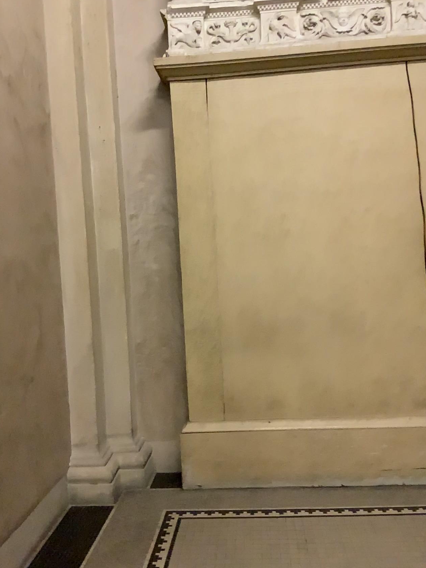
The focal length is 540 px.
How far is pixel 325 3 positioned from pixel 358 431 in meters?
2.64

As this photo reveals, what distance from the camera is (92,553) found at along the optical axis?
2.67 m

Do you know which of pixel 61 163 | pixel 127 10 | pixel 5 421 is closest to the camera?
pixel 5 421

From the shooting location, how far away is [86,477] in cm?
328

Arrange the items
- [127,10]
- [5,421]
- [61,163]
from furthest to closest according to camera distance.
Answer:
[127,10], [61,163], [5,421]

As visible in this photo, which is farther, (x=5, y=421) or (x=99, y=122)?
(x=99, y=122)

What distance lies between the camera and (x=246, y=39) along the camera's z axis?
3.30 meters

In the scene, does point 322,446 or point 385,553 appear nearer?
point 385,553

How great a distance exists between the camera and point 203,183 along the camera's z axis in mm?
3344

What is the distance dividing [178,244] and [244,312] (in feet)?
1.95

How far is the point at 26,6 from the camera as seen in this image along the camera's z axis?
9.54 feet

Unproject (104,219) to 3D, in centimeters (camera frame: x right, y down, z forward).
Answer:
(-70, -42, 346)

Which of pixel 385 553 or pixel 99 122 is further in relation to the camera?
pixel 99 122

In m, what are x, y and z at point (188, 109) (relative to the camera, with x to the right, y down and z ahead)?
(-0.15, -1.08, 3.32)

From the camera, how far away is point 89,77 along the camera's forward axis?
3375 millimetres

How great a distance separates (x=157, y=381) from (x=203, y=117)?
69.0 inches

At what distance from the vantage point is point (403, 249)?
3276 mm

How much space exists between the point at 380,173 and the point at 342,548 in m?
2.08

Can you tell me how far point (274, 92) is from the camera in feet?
10.8

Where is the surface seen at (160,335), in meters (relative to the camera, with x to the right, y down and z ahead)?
(-0.36, 0.35, 3.66)

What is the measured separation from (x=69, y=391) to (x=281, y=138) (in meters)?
2.02

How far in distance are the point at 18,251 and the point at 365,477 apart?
2392 millimetres

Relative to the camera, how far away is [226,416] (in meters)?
3.42
